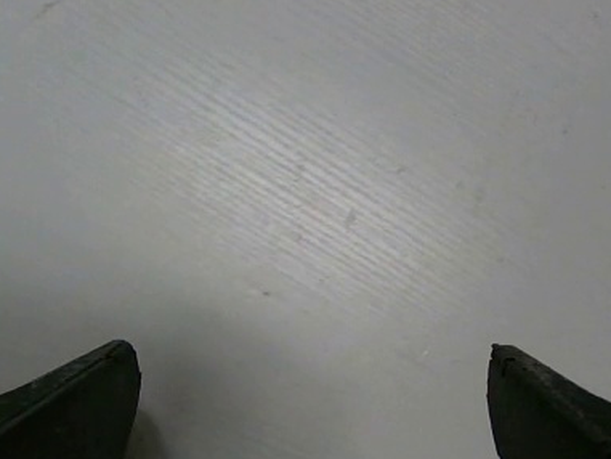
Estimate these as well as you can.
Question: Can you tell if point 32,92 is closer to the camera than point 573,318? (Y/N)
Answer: Y

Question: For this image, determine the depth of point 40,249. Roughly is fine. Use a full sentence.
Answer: Point 40,249 has a depth from the camera of 27cm.

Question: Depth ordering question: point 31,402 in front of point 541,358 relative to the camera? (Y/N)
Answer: Y

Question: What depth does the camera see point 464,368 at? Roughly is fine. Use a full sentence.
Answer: The depth of point 464,368 is 30cm.

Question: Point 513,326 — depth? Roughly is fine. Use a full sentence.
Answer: Point 513,326 appears at a camera distance of 31cm.

